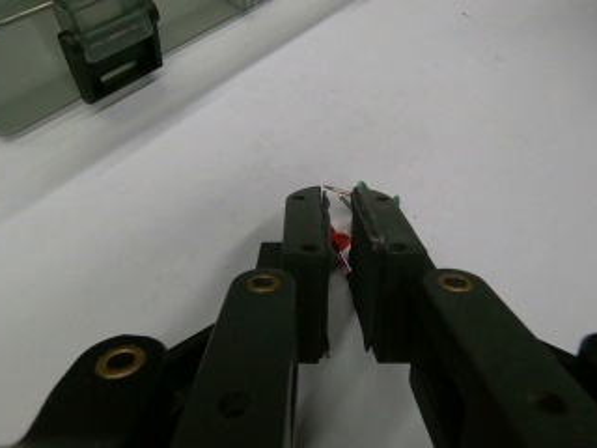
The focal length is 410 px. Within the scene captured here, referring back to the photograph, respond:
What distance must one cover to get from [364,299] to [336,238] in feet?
0.07

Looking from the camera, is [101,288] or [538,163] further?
[538,163]

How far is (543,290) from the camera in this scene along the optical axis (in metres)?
0.12

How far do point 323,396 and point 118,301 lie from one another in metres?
0.06

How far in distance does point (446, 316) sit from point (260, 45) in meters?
0.13

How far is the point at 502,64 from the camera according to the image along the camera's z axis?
165mm

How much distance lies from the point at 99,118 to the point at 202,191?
41 millimetres

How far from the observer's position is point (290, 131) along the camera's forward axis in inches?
5.24

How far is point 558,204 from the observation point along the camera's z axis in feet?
0.43

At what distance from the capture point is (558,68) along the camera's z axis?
169 millimetres

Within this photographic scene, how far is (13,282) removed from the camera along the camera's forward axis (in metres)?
0.10

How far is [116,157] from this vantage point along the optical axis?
0.12m

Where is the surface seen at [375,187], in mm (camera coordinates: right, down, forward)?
(24, -11, 126)

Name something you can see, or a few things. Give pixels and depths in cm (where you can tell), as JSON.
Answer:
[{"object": "small red push pin", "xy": [340, 241], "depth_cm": 10.1}, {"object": "green pin", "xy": [362, 185]}]

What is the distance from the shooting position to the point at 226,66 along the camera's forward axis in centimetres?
14.4

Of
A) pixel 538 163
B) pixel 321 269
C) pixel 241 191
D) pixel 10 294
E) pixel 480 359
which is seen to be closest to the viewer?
pixel 480 359

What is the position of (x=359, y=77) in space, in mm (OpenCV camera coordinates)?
(23, -54, 150)

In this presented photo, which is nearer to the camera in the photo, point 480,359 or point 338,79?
point 480,359
